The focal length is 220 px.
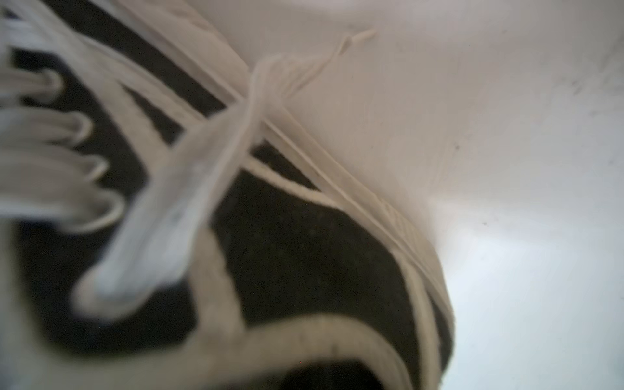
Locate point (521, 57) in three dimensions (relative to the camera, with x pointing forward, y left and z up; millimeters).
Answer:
(91, -86, 52)

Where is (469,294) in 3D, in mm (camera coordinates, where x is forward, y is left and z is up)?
(136, -96, -60)

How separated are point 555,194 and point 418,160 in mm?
73

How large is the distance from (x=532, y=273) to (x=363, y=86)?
0.142 meters

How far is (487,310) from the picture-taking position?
14.0 cm

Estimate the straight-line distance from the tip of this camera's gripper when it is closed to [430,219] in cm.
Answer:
7.6

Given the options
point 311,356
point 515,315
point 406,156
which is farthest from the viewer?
point 515,315

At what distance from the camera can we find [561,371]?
0.158 m

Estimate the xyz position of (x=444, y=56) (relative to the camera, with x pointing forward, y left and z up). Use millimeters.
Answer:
(92, -54, 53)

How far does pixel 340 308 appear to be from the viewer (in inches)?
2.60

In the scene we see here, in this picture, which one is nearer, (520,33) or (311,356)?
(311,356)

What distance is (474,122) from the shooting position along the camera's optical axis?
0.101 metres

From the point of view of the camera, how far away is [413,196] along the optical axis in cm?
11.5

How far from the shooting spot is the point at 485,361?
15.8 centimetres

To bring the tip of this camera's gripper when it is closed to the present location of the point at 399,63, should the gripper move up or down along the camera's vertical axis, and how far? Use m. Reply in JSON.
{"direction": "up", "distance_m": 0.102}

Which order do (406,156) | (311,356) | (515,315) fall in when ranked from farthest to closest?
(515,315), (406,156), (311,356)

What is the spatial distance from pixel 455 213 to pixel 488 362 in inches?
4.88

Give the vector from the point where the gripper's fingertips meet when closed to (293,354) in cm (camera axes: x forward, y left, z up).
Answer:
(-4.0, 0.6, 1.2)

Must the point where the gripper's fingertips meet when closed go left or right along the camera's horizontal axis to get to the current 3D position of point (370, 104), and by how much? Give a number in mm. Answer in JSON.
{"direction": "right", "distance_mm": 24}

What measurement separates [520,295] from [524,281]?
0.011 meters

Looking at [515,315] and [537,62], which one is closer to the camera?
[537,62]

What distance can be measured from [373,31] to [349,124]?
0.035 m

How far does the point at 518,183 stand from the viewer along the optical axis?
110mm

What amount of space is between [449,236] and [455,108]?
0.064 meters

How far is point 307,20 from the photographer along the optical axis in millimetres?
88

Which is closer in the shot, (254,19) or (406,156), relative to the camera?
(254,19)

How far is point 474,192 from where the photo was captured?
0.113 metres
